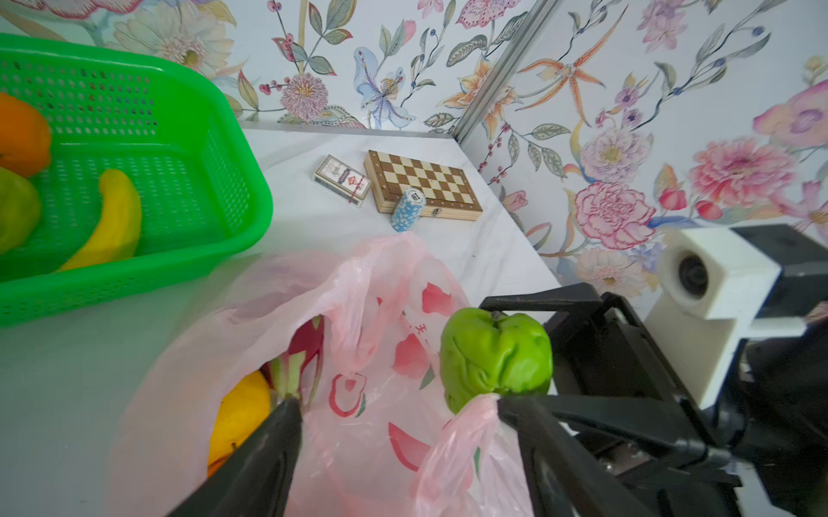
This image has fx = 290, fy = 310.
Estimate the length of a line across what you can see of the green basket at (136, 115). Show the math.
True size ~ 25.4 cm
Opposite edges: (136, 54), (136, 293)
Size in the image = 293 - 54 = 239 px
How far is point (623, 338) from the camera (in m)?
0.180
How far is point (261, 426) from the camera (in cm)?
7.9
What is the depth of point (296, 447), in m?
0.092
